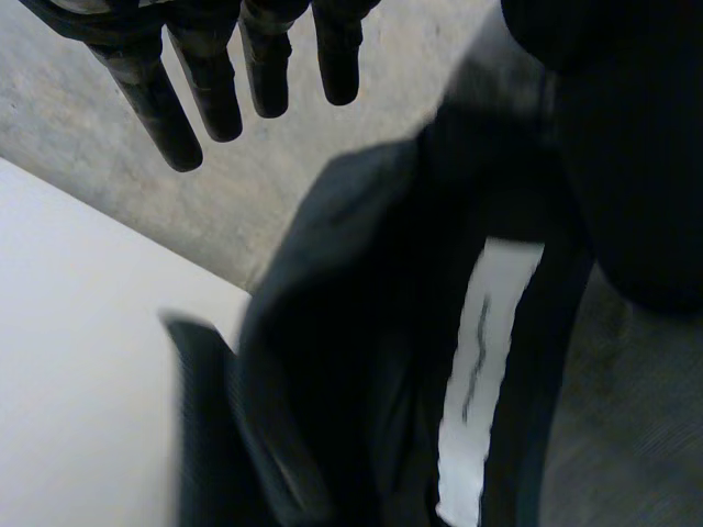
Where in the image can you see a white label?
(482, 363)

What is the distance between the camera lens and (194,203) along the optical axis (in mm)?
468

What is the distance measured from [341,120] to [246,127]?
10.2 cm

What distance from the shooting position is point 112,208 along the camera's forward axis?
45.6 cm

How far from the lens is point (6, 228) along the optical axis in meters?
0.384

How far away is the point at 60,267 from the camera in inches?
15.28

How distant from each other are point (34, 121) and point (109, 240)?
0.141 meters

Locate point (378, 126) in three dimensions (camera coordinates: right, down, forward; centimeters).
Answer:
(2.9, -15.7, 48.0)

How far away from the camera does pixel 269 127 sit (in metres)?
0.461

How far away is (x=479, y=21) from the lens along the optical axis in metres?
0.471

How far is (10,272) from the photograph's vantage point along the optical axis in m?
0.363

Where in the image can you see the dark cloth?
(372, 363)

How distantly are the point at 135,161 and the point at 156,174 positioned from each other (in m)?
0.023

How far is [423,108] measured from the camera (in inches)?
19.00

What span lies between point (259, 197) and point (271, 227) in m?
0.036

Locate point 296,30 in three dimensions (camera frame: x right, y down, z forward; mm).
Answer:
(-59, -246, 445)
